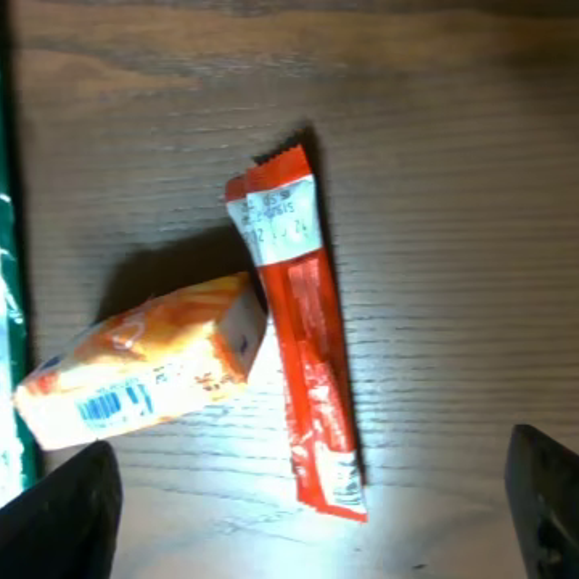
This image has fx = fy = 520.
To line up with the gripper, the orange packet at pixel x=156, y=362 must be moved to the right in this image.
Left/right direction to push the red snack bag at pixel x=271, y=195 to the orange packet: left.
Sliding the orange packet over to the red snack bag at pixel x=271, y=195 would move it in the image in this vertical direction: up.
